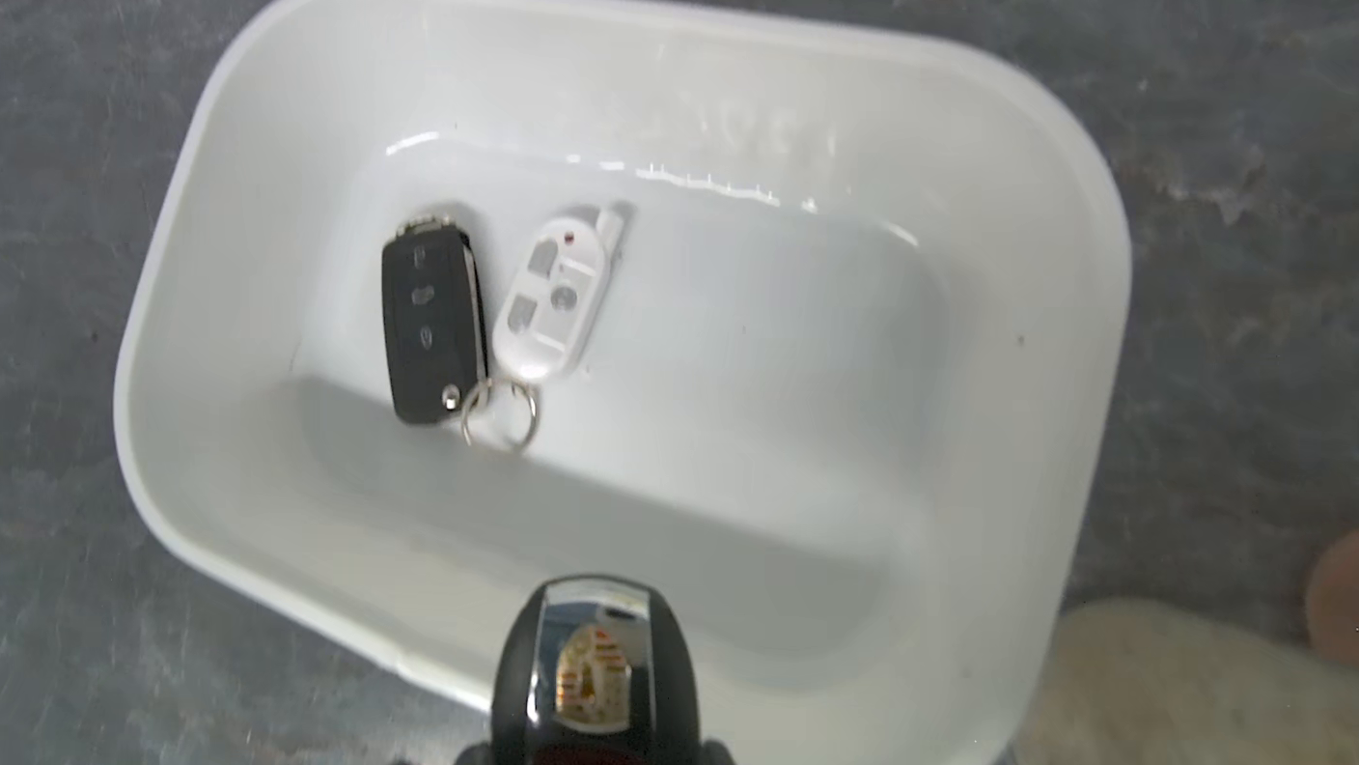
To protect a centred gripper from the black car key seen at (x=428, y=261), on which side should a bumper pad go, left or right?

left

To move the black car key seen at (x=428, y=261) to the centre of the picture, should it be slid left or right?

right

